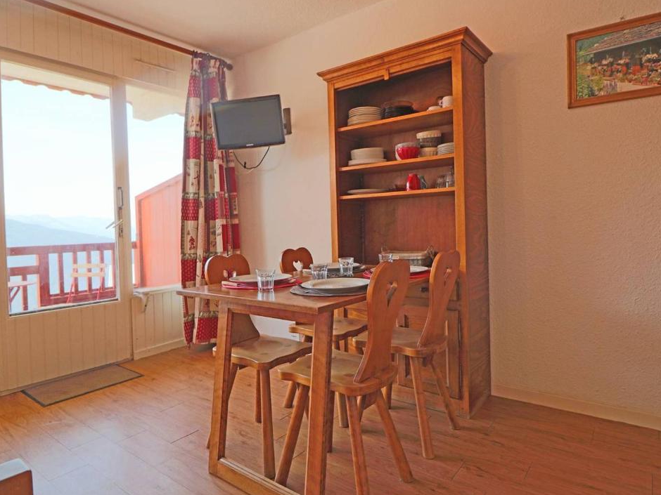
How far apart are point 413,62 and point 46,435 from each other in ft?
9.06

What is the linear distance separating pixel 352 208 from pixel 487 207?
0.89m

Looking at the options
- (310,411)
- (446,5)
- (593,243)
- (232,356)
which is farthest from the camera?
(446,5)

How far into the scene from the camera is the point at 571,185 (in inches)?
88.5

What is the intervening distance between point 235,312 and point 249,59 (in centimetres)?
276

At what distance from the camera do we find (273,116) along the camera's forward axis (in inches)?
127

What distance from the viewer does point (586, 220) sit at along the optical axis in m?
2.22

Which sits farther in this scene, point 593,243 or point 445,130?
point 445,130

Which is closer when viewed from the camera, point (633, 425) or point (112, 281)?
point (633, 425)

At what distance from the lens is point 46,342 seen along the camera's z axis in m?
2.91

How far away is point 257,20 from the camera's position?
3.16 metres

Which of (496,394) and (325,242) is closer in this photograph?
(496,394)

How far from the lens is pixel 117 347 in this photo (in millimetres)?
3275

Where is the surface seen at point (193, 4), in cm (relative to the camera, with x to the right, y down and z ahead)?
(-94, -167, 291)

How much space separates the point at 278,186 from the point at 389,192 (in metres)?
1.27

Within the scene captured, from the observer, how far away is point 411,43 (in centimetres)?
260

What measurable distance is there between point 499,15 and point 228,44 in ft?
7.24

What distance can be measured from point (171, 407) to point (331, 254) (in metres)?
1.43

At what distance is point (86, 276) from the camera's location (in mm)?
3156

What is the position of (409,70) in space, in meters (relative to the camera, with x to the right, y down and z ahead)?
(0.45, -1.01, 2.41)

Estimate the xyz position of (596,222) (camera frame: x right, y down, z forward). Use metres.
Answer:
(1.38, -0.13, 2.19)

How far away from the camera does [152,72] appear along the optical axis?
3.43 m

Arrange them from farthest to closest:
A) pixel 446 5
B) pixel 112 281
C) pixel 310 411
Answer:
pixel 112 281, pixel 446 5, pixel 310 411
